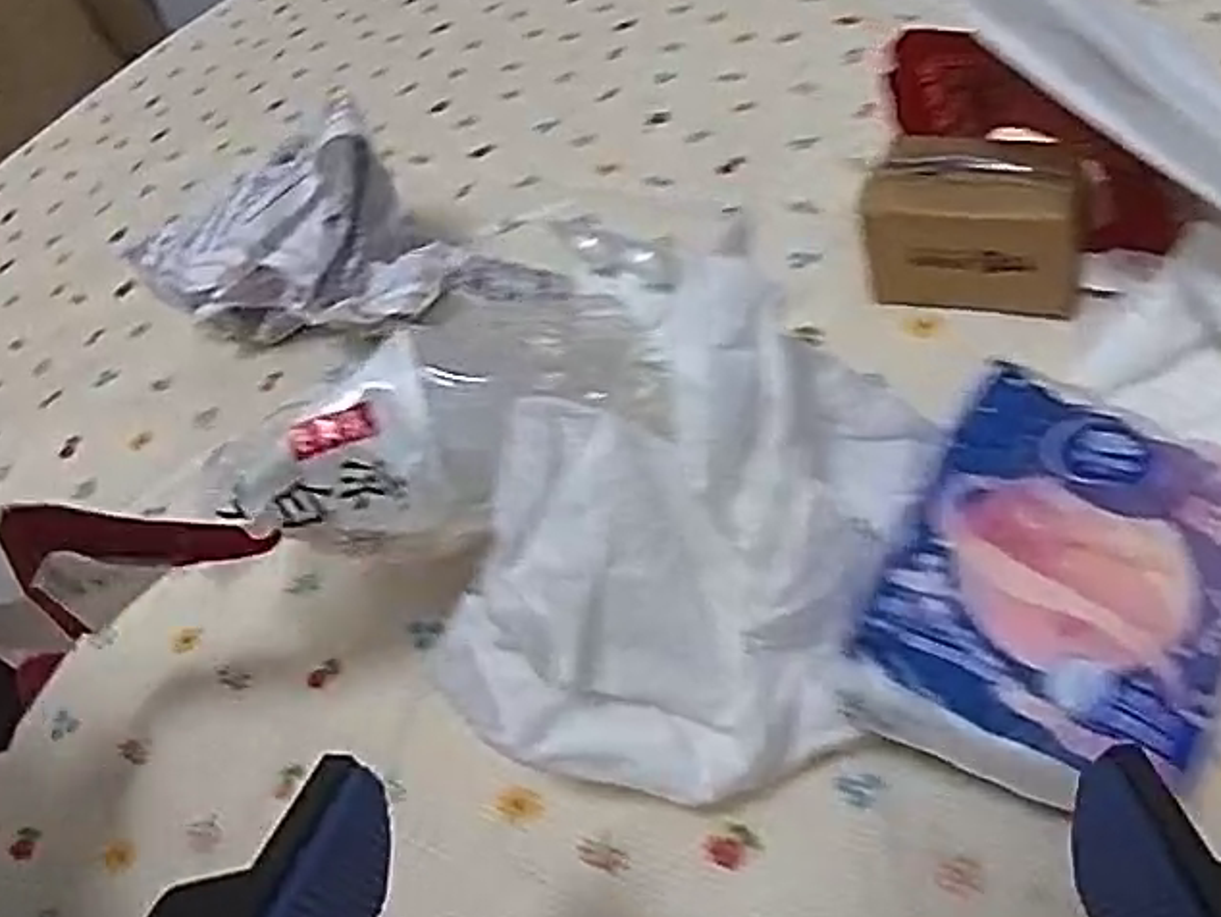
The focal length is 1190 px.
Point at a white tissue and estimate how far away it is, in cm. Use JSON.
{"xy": [651, 613], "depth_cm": 16.7}
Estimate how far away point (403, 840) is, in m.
0.18
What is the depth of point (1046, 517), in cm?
17.6
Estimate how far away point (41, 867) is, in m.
0.19
